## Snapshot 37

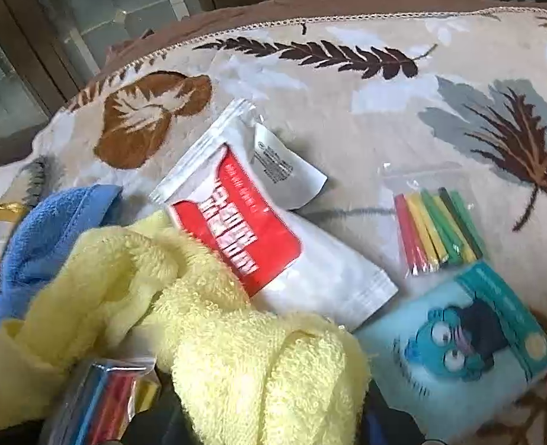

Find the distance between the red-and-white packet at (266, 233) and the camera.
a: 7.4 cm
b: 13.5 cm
b: 13.5 cm
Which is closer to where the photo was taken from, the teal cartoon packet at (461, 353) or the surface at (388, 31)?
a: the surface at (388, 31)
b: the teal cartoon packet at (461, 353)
b: the teal cartoon packet at (461, 353)
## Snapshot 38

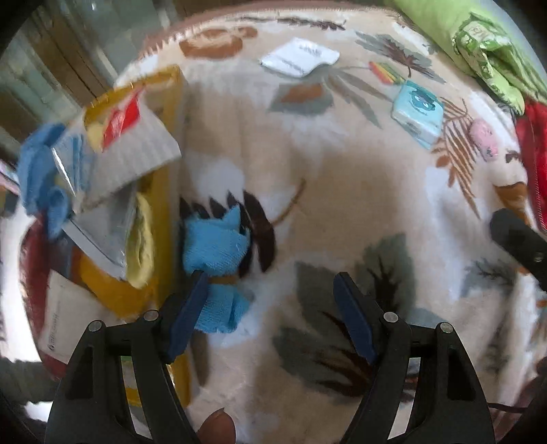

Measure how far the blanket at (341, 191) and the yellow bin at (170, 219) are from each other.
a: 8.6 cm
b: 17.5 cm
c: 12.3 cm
c: 12.3 cm
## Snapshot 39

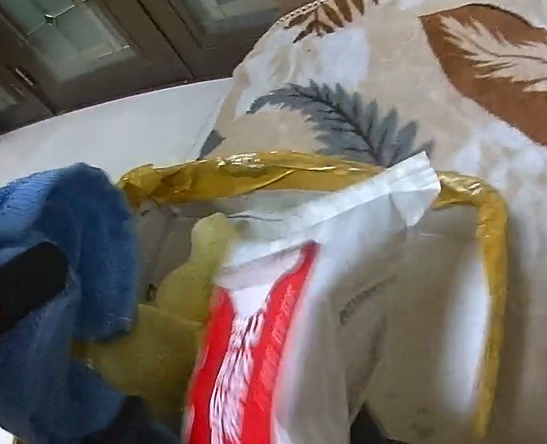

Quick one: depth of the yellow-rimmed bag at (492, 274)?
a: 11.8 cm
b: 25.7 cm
a: 11.8 cm
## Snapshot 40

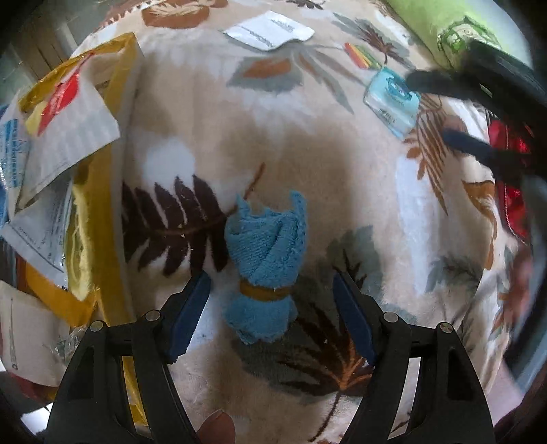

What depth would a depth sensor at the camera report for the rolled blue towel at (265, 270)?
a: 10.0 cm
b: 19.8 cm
a: 10.0 cm
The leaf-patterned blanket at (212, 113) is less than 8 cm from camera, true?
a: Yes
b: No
b: No
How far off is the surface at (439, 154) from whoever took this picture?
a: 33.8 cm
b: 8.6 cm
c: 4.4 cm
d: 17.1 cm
d: 17.1 cm
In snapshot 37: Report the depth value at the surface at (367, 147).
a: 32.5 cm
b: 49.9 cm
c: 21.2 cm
c: 21.2 cm
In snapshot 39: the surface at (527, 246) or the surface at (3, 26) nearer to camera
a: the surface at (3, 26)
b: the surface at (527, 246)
b: the surface at (527, 246)
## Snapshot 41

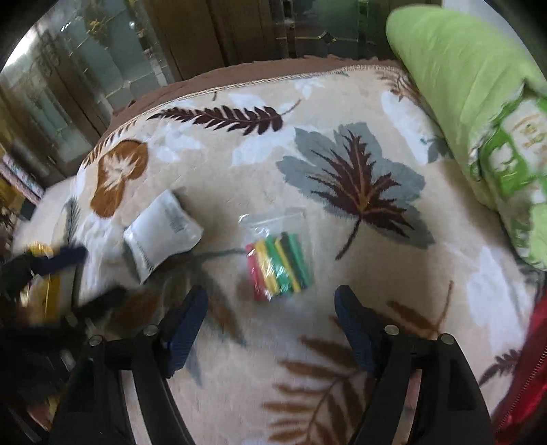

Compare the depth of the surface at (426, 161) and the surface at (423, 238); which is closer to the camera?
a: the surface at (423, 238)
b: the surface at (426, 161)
a: the surface at (423, 238)
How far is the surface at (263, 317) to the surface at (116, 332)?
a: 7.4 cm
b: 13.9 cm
b: 13.9 cm
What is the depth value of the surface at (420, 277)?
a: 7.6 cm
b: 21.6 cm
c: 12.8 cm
c: 12.8 cm
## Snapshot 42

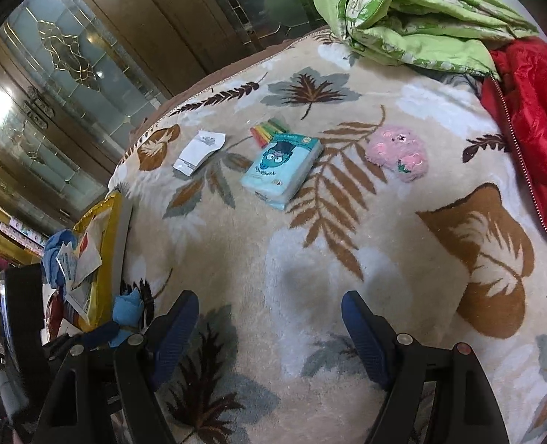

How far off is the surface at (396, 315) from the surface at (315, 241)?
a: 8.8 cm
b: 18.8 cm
a: 8.8 cm
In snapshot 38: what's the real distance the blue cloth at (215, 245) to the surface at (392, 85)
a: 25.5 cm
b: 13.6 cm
a: 25.5 cm
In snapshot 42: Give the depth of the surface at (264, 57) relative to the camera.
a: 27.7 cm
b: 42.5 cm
b: 42.5 cm
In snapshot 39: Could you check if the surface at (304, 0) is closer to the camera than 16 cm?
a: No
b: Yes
a: No
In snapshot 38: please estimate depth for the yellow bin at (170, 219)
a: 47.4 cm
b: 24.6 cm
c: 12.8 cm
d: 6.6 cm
c: 12.8 cm
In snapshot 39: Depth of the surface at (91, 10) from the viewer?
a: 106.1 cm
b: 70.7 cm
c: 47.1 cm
a: 106.1 cm
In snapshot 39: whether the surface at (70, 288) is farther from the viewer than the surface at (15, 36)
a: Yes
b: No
b: No
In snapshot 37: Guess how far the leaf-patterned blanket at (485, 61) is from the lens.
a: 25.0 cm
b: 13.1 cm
a: 25.0 cm
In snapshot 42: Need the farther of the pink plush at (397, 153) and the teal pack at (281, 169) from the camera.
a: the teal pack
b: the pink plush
a: the teal pack
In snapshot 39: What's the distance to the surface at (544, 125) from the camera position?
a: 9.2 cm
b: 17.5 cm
b: 17.5 cm
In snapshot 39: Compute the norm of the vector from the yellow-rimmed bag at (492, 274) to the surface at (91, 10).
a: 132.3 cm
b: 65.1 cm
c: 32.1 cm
a: 132.3 cm
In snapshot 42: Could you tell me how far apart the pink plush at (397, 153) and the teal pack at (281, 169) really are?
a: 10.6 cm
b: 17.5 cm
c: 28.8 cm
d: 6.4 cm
a: 10.6 cm
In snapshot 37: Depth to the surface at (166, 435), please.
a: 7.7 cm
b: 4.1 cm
a: 7.7 cm
